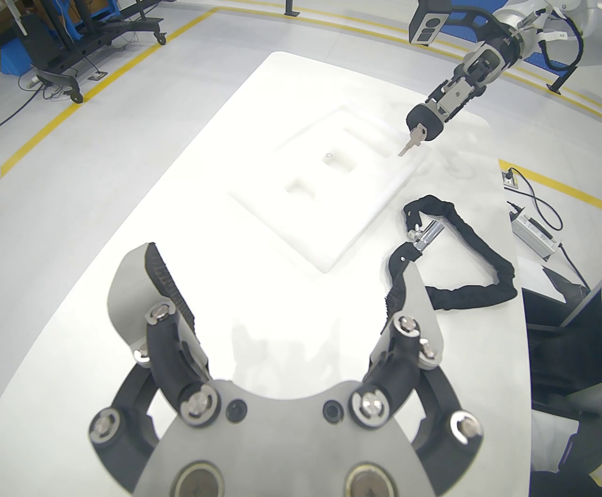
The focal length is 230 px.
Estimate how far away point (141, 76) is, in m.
1.578
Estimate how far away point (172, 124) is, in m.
1.345
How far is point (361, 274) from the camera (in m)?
0.313
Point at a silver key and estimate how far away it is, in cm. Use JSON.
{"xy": [419, 133], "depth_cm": 33.3}
